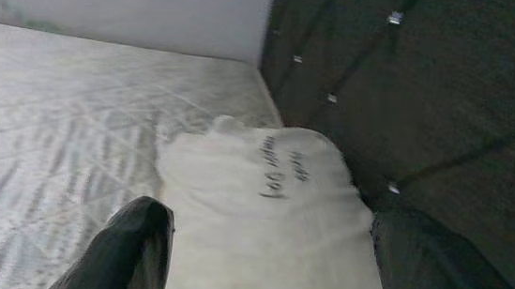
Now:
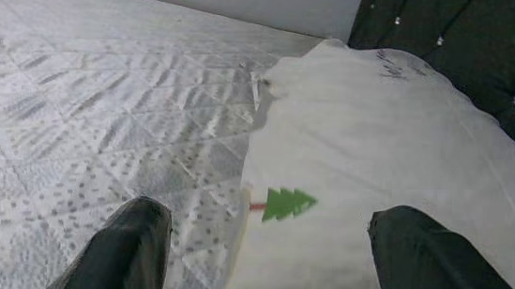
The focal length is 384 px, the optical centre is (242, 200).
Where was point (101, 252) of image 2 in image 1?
on the gripper
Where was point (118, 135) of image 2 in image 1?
[5, 264]
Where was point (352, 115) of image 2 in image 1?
[226, 269]
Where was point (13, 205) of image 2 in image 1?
out of view
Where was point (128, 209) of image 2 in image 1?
on the gripper
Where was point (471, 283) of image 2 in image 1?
on the gripper
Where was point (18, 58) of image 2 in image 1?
out of view
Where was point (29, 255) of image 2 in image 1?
out of view
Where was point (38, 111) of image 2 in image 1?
out of view
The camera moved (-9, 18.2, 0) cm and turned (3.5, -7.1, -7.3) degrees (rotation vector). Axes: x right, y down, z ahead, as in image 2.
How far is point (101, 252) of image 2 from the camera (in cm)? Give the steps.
Match in image 1: it moves with the camera, so can't triangulate
Depth by eye ~ 7.0 cm
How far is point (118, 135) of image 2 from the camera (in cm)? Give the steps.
Match in image 1: (5, 264)
Lens distortion: small
Without the rotation = (5, 264) rotated by (-3.5, 7.1, 7.3) degrees = (57, 257)
Shift in y = 257 - 135 = 122 px
Pixels from centre = 257 - 200 = 57 px
Depth = (focal length * move down - pixels from centre * move ahead) / shift = (384 * 18.2 - 57 * 0) / 122 = (6988.8 - 0) / 122 = 6988.8 / 122 = 57.3 cm
